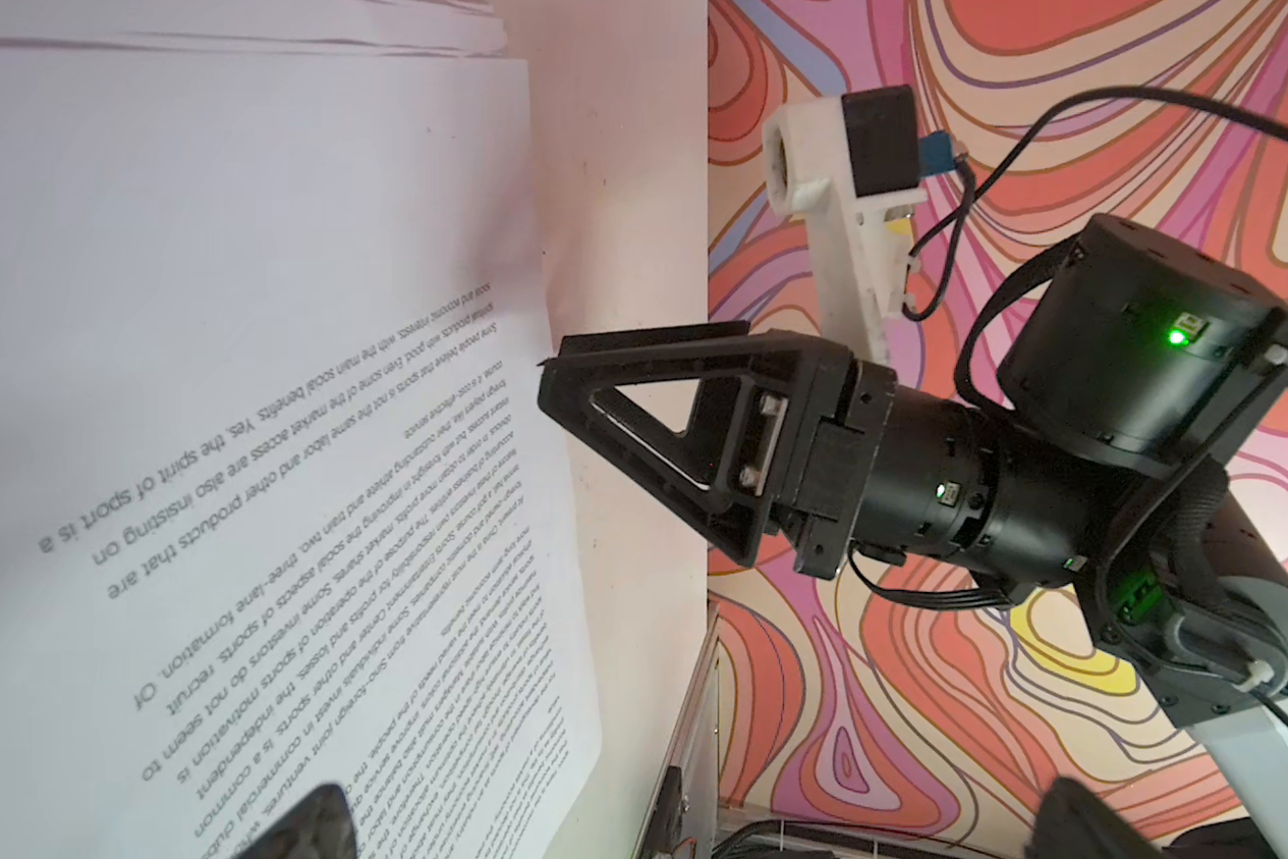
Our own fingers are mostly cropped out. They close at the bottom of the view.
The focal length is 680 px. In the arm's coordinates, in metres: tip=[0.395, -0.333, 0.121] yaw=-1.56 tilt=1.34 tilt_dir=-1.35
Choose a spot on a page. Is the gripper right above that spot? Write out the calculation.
Page: pixel (141, 555)
Spot straight below the gripper: (96, 721)
Offset right in the picture ≈ 0.012 m
Offset up in the picture ≈ 0.024 m
Picture right, in the arm's axes = (cos(yaw), sin(yaw)) = (cos(-1.56), sin(-1.56)) = (0.011, -1.000)
Picture up, in the arm's axes = (-sin(yaw), cos(yaw)) = (1.000, 0.011)
Move = offset right × picture right + offset up × picture up = 0.012 × (0.011, -1.000) + 0.024 × (1.000, 0.011) = (0.024, -0.012) m
New position = tip + move = (0.395, -0.333) + (0.024, -0.012) = (0.419, -0.345) m
Length of the move = √(0.024² + (-0.012)²) = 0.027 m
Lined up (within 0.02 m)? 0.027 ≥ 0.02, so no
